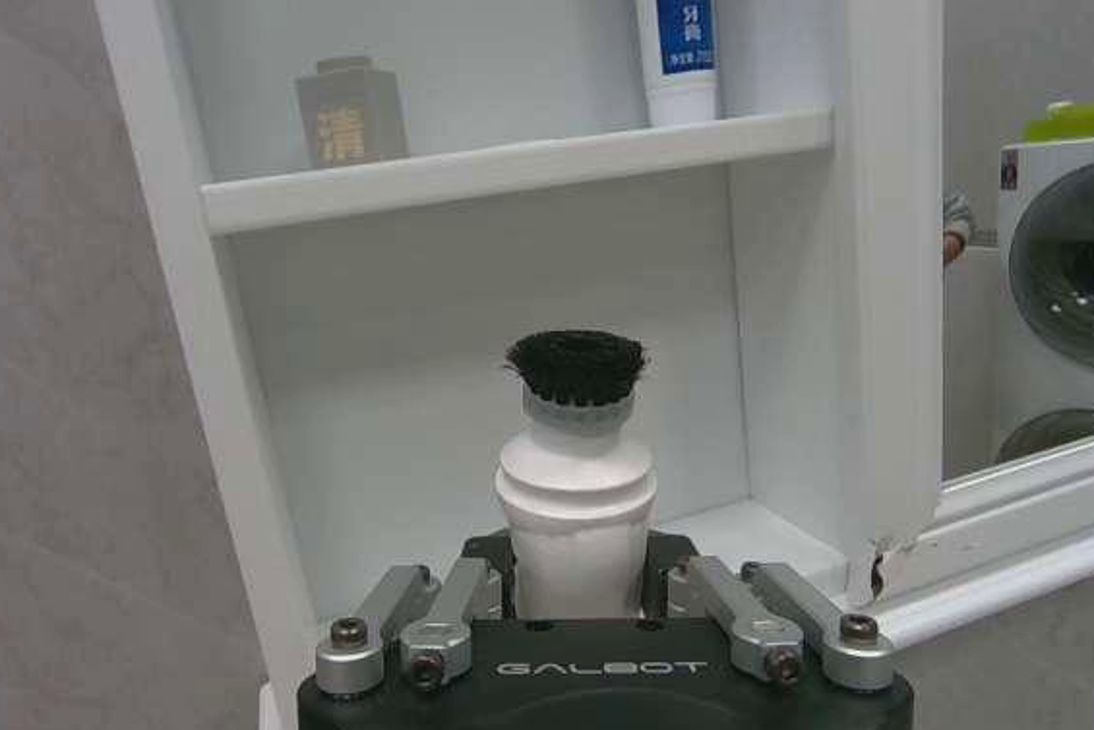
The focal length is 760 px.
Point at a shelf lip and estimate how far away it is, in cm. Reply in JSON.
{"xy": [248, 204], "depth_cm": 26.4}
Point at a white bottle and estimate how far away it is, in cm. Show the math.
Pixel: (576, 483)
Edge pixels: (502, 503), (651, 503)
Apparent size = 651 - 502 = 149 px
Physical size ~ 3.6 cm
Depth = focal length * physical size / apparent size = 760 * 3.6 / 149 = 18.4 cm
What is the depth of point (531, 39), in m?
0.364
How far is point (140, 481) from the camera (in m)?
0.365
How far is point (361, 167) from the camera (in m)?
0.275
